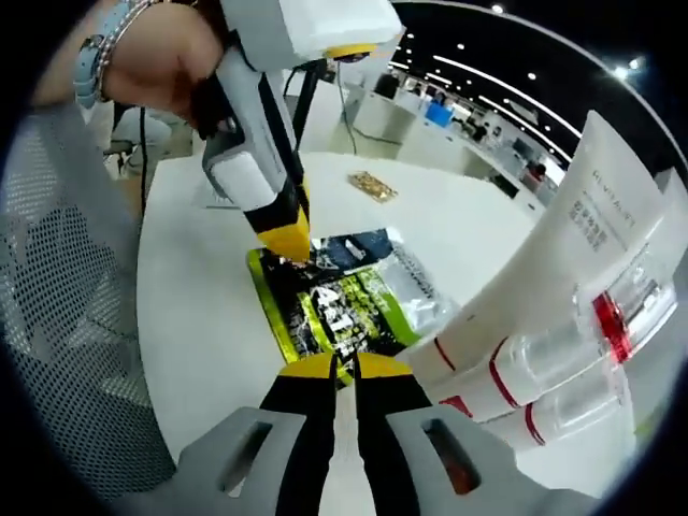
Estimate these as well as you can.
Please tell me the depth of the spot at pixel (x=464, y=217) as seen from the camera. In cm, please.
38.2
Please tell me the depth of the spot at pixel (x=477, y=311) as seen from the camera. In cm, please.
10.3
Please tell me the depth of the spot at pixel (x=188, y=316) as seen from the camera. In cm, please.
11.8
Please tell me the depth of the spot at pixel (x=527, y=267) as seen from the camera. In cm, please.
7.9
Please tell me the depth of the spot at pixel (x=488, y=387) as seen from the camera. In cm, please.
6.5
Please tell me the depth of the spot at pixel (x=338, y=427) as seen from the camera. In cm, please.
10.4
